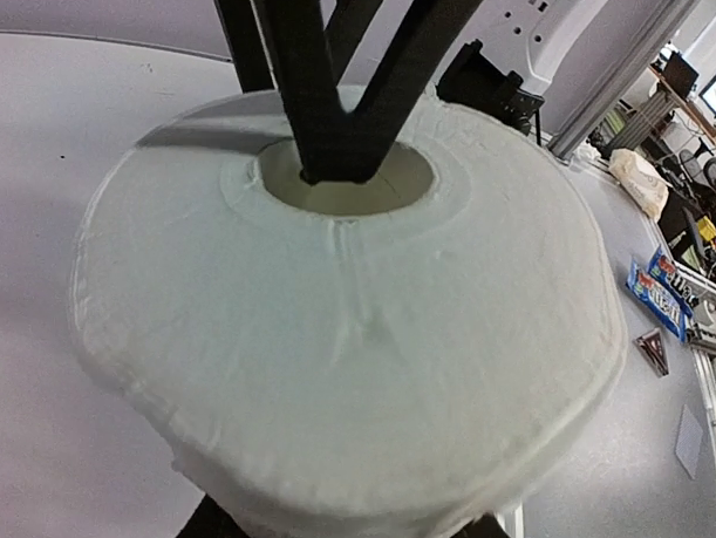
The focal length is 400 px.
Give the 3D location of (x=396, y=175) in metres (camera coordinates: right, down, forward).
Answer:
(0.010, -0.023, 0.097)

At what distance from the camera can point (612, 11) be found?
0.39m

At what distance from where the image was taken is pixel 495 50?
0.28 m

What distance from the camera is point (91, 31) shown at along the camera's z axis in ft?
1.27

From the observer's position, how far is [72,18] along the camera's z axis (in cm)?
37.0

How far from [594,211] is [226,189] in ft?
1.97

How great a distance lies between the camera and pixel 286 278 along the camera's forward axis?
74 mm

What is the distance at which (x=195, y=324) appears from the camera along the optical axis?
6.7cm

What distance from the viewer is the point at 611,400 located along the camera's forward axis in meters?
0.35

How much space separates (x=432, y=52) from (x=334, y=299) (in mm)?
55

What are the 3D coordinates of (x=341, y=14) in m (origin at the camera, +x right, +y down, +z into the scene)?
(-0.005, -0.086, 0.117)

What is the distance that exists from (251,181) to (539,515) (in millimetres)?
326

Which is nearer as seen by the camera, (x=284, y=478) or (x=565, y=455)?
(x=284, y=478)

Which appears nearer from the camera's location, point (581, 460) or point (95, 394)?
point (95, 394)

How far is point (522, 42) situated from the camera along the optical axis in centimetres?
26.2

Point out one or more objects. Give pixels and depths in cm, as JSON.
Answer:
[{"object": "roll", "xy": [352, 345], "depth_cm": 6.7}]

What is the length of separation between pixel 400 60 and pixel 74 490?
0.880 ft

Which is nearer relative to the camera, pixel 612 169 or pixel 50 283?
pixel 50 283
